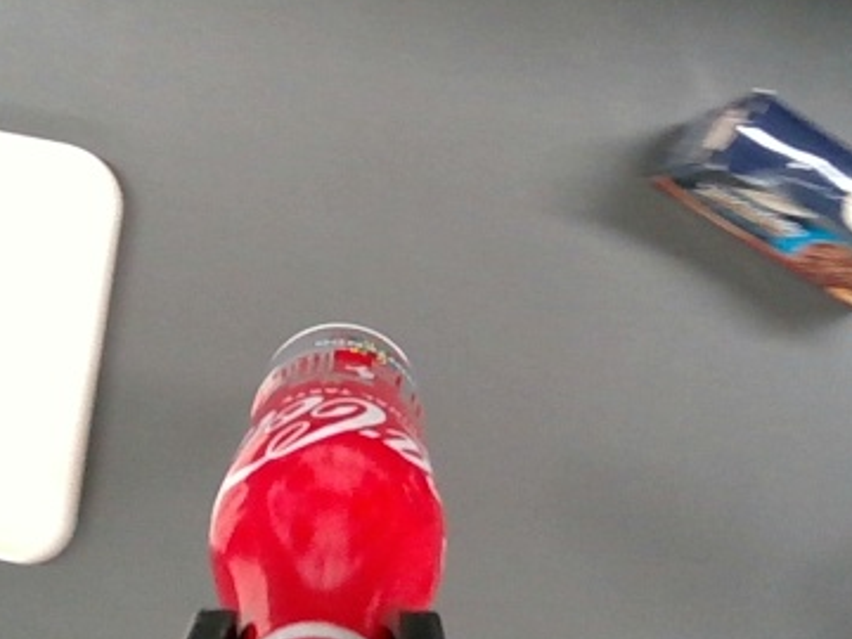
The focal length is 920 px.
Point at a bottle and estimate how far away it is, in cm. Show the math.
Position in the image: (330, 543)
Opposite edges: (218, 595), (434, 595)
Span in the image = 434 − 218 = 216 px
True span ≈ 4.1 cm
Distance from the camera = focal length × true span / span in the image = 920 × 4.1 / 216 = 17.5 cm
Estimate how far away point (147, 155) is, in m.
0.564
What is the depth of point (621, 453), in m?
0.575
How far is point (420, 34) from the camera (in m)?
0.551
